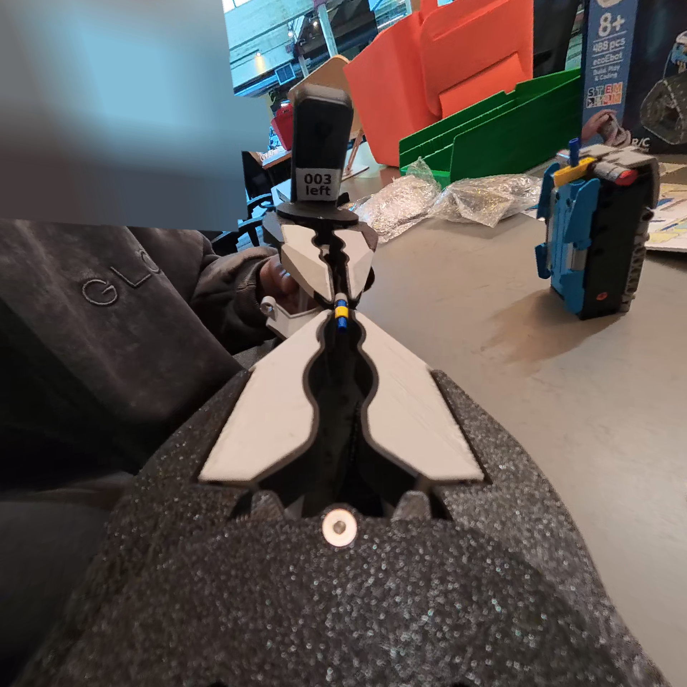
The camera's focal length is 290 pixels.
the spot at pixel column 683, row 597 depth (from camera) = 0.118 meters.
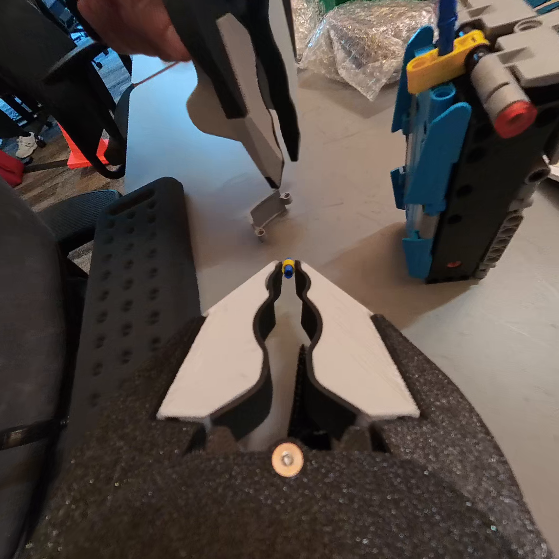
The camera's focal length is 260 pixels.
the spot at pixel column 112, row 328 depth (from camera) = 0.206 meters.
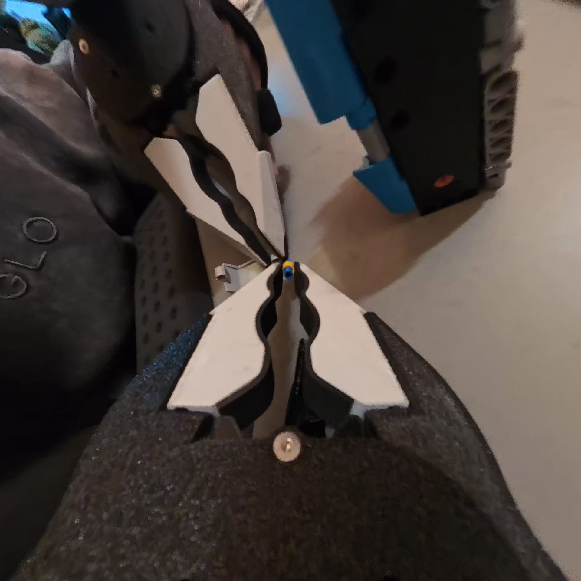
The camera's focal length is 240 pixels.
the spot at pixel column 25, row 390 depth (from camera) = 0.198 meters.
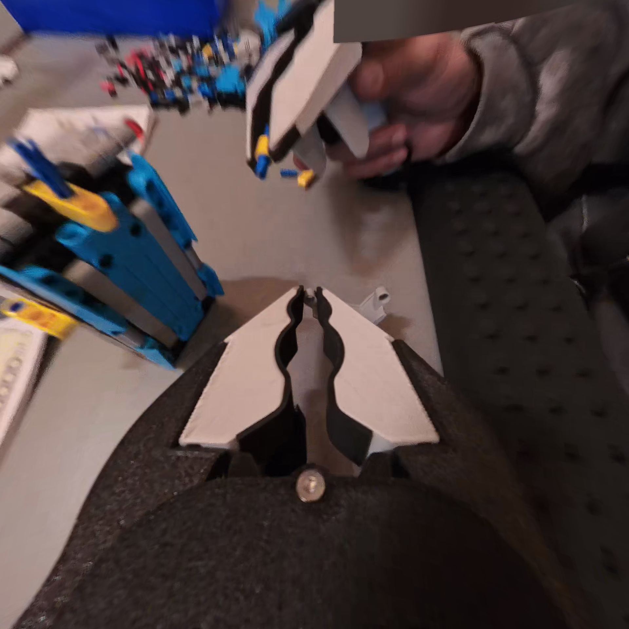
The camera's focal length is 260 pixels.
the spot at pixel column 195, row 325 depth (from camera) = 0.163 meters.
